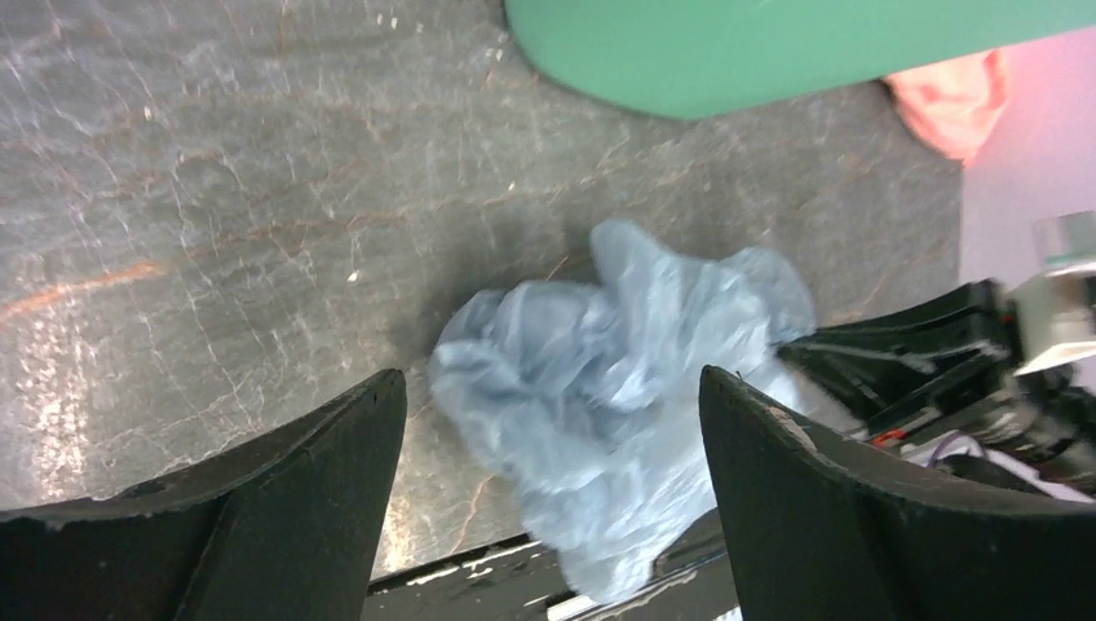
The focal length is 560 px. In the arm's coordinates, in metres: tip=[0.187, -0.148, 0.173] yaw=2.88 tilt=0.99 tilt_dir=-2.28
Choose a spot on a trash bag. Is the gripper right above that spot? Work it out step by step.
Trash bag: at (569, 361)
Spot straight below the gripper: (373, 342)
Offset right in the image: about 0.070 m
Offset up in the image: about -0.007 m
Image right, in the arm's axes = (cos(yaw), sin(yaw)) = (cos(2.88), sin(2.88)) = (-0.966, 0.259)
Image up, in the arm's axes = (-sin(yaw), cos(yaw)) = (-0.259, -0.966)
Move = offset right * image right + offset up * image up = 0.070 * (-0.966, 0.259) + (-0.007) * (-0.259, -0.966) = (-0.066, 0.025) m
New position = tip + move = (0.187, -0.148) + (-0.066, 0.025) = (0.121, -0.123) m
Distance to move = sqrt((-0.066)^2 + 0.025^2) = 0.071 m
Lined up (within 0.02 m)? 0.071 >= 0.02, so no
